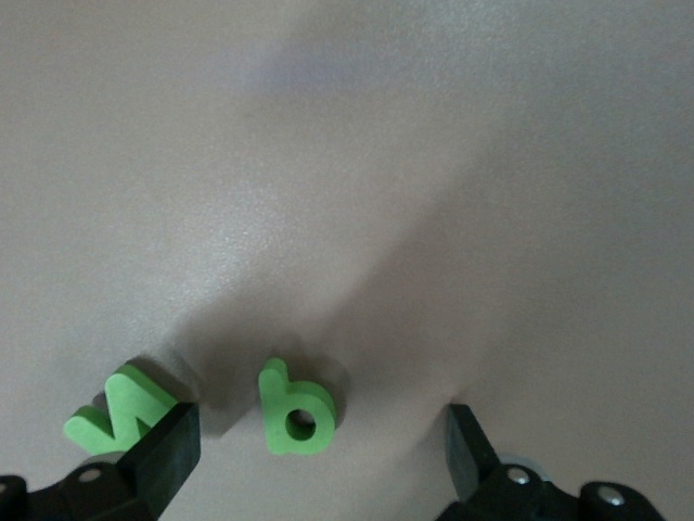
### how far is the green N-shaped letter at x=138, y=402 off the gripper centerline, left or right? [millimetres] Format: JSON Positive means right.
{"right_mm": -63}

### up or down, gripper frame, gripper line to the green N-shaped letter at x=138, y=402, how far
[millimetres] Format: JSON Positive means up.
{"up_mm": 17}

